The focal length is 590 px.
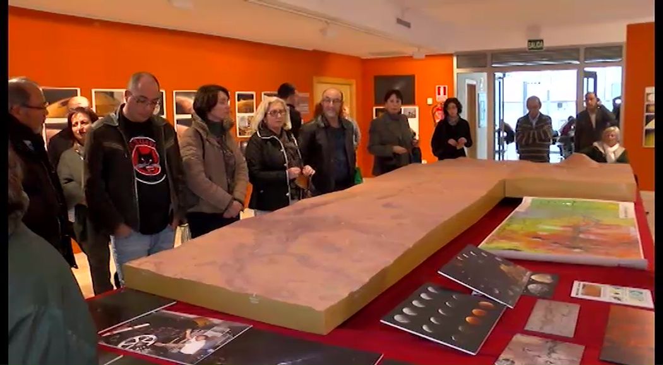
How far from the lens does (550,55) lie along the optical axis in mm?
9250

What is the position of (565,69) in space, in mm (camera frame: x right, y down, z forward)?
(3626, -1757, 9188)

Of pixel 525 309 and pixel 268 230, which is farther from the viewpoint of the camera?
pixel 268 230

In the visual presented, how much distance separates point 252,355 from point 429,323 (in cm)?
41

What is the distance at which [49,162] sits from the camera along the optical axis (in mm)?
2398

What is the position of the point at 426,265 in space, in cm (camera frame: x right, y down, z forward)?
(31, 27, 192)

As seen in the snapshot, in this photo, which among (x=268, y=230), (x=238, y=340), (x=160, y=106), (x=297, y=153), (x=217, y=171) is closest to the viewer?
(x=238, y=340)

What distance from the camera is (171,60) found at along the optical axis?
6438 millimetres

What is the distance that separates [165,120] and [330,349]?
1920 mm

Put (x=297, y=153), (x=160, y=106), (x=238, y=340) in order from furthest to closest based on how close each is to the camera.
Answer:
(x=160, y=106) > (x=297, y=153) > (x=238, y=340)

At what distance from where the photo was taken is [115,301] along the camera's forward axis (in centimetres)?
152

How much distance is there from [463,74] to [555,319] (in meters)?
8.79

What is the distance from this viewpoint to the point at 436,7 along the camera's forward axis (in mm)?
6973

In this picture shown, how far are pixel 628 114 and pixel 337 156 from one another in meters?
5.22

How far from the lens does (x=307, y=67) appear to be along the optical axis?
28.9 feet

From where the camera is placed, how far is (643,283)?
1711mm

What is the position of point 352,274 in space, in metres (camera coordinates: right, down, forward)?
(0.05, 0.23, 1.50)

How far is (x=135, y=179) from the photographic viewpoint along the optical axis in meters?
2.67

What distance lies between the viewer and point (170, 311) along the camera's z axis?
1.46 metres

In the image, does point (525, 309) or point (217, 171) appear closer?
point (525, 309)

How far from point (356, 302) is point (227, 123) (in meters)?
1.99

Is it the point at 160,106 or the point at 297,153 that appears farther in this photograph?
the point at 160,106

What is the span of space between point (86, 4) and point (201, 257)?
3.93 meters
